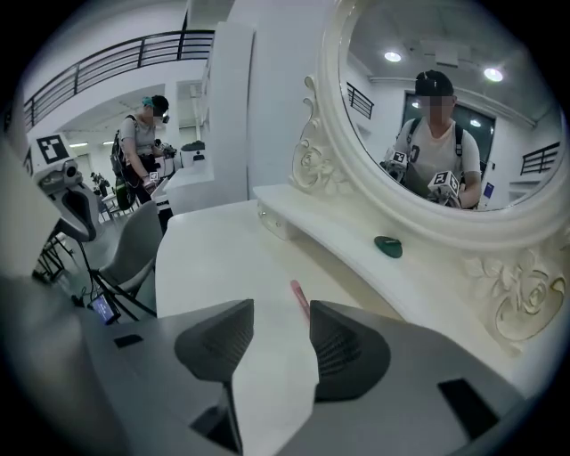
### Between the thin pink stick seen at (300, 298) and the point at (314, 151), what's closest to the camera?
thin pink stick seen at (300, 298)

### What is the depth value of the point at (390, 278) (m)? Just the number.
0.152

### Quick one: depth of the point at (280, 349) (m)? Just the number.
0.152

### I'd like the distance from the camera to the point at (254, 184). (in m) Just the number.
0.897

